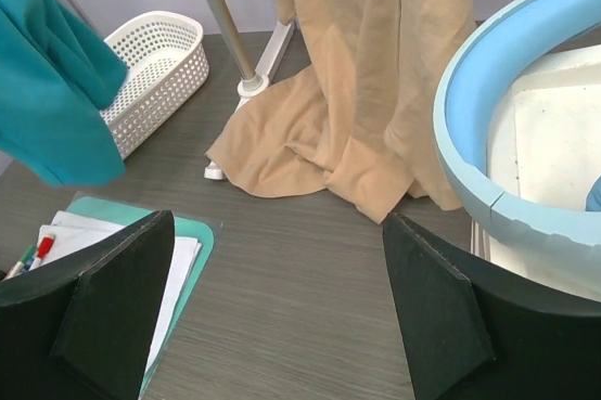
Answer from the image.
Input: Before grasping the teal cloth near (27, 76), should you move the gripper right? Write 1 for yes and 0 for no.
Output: 0
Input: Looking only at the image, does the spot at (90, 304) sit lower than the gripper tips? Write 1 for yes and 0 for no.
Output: 1.
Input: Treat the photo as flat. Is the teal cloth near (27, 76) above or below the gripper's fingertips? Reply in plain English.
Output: In the photo, the teal cloth near (27, 76) is above the gripper's fingertips.
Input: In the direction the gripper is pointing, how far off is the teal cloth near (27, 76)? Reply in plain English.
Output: Along the tool axis, the teal cloth near (27, 76) sits beyond the tool tip by 25.7 cm.
